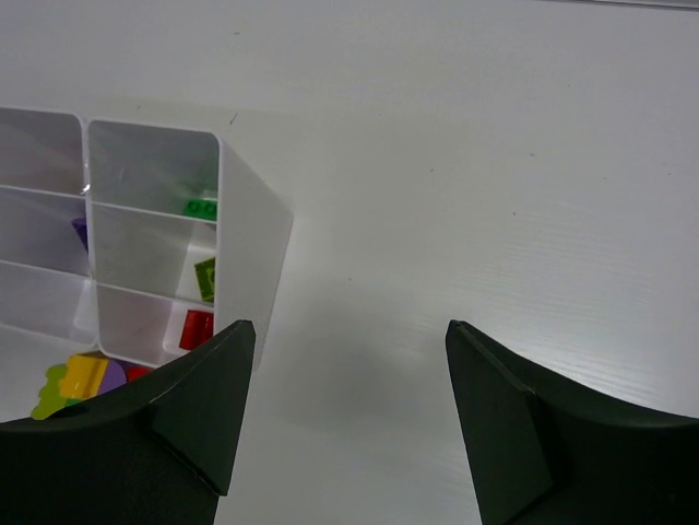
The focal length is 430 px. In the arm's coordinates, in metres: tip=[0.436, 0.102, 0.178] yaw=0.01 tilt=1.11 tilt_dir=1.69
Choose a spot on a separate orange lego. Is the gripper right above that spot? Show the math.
Separate orange lego: at (81, 382)
Going straight down, the gripper lands at: (403, 353)
Offset right in the picture: about -0.236 m
Offset up in the picture: about -0.022 m
Picture right, in the arm's axes = (cos(yaw), sin(yaw)) = (cos(0.01), sin(0.01)) = (1.000, 0.010)
Picture up, in the arm's axes = (-sin(yaw), cos(yaw)) = (-0.010, 1.000)
Move = offset right * picture right + offset up * picture up = -0.236 * (1.000, 0.010) + (-0.022) * (-0.010, 1.000) = (-0.236, -0.024) m
Goal = tip + move = (0.436, 0.102) + (-0.236, -0.024) = (0.200, 0.078) m
Length of the move = sqrt((-0.236)^2 + (-0.024)^2) = 0.237 m
Lined up (within 0.02 m)? 0.237 >= 0.02, so no
